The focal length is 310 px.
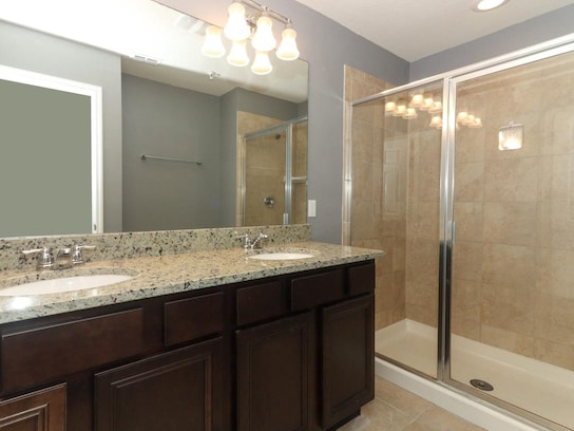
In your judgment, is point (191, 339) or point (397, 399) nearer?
point (191, 339)

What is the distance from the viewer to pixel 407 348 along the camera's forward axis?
2541mm

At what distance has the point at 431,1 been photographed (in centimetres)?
204

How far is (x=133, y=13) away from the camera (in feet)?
4.67

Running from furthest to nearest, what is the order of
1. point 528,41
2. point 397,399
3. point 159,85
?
point 528,41, point 397,399, point 159,85

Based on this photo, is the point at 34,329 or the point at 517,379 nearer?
the point at 34,329

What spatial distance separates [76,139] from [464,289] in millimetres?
2760

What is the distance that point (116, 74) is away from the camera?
1393 millimetres

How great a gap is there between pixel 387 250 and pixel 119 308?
230cm

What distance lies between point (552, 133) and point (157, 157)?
248 cm

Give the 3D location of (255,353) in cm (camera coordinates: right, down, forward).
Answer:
(-12, 54, 120)

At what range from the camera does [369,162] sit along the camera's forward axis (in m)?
2.55

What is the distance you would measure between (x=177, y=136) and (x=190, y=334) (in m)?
1.01

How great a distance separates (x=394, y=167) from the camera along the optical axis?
2719 millimetres

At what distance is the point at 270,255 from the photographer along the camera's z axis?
1784mm

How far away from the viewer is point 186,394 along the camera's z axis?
1013mm

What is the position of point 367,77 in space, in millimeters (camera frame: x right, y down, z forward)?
(639, -1100, 2531)

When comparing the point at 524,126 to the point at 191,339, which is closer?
the point at 191,339

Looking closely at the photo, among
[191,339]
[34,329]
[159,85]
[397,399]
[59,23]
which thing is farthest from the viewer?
[397,399]

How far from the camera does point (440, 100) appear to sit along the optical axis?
2303 mm

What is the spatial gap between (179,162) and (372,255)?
1.12m

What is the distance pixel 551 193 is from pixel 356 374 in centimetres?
178

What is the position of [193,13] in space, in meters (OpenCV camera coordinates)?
(-0.49, -1.06, 1.62)
